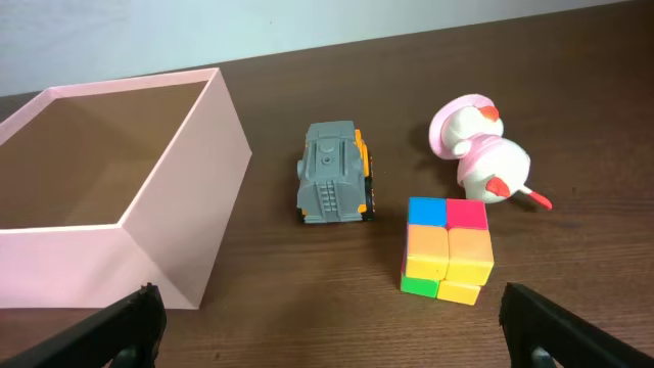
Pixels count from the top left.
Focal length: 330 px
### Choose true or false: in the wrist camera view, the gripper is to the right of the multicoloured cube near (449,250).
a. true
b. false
b

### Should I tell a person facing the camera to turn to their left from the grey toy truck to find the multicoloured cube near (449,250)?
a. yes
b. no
a

